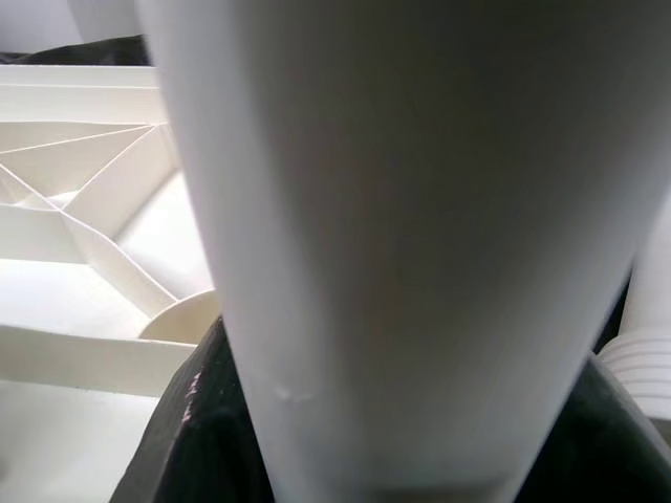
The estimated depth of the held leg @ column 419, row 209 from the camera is 4.9 centimeters.
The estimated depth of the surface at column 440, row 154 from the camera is 4.6 centimeters.
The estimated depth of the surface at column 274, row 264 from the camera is 5.7 centimeters.
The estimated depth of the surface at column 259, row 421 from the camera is 6.2 centimeters.
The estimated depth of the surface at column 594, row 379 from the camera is 6.5 centimeters.
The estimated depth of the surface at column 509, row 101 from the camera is 4.3 centimeters.
